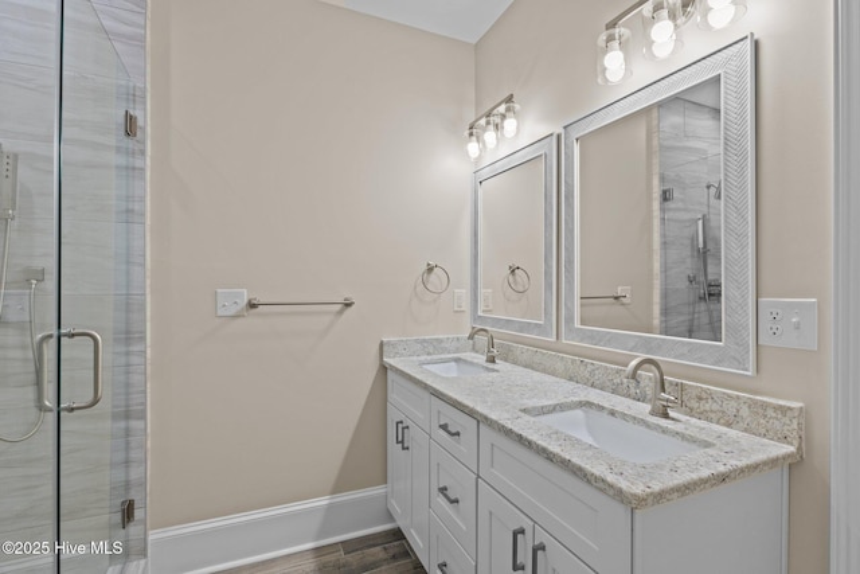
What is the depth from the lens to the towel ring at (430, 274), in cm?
226.6
